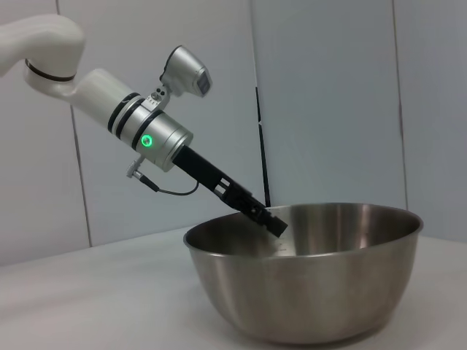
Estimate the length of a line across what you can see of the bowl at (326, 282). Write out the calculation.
Actual size ~ 17.5 cm
Edge pixels: (201, 280), (411, 268)
Size in the image = sqrt((411 - 201)**2 + (280 - 268)**2) = 210 px
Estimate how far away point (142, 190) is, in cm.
87.2
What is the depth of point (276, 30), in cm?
90.5
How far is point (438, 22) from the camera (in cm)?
59.5
